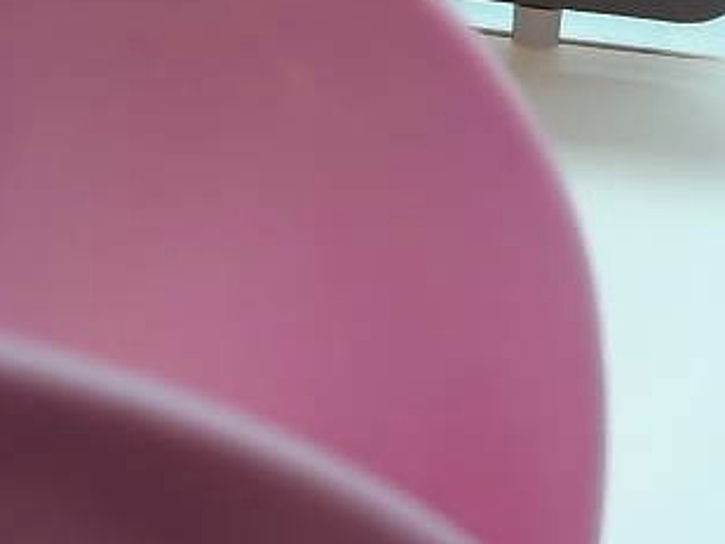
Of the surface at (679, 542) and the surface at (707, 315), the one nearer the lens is the surface at (679, 542).
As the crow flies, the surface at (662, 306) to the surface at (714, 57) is 19.8 centimeters.
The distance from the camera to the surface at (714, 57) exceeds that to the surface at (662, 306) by 14.5 centimeters.
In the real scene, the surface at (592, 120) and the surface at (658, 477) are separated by 20.5 centimeters, point to point.
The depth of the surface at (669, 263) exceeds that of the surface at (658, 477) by 7.9 centimeters.
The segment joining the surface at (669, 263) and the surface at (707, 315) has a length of 3.0 centimeters.
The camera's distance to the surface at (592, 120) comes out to 46.3 centimeters.
